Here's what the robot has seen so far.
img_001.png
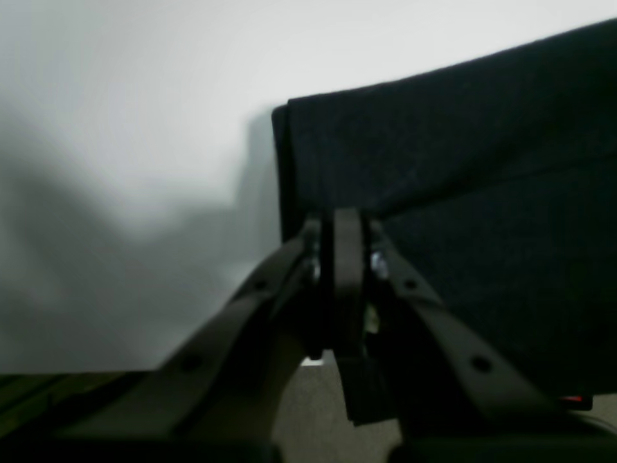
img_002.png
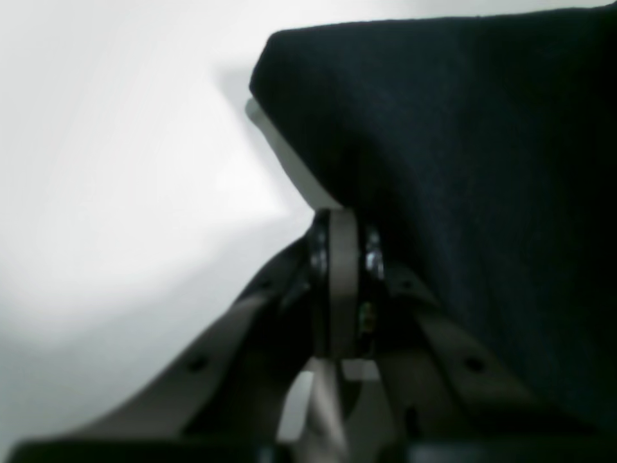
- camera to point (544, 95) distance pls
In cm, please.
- 14.7 cm.
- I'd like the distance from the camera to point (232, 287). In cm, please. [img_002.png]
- 12.9 cm.
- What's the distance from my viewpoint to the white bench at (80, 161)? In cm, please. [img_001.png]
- 24.2 cm.
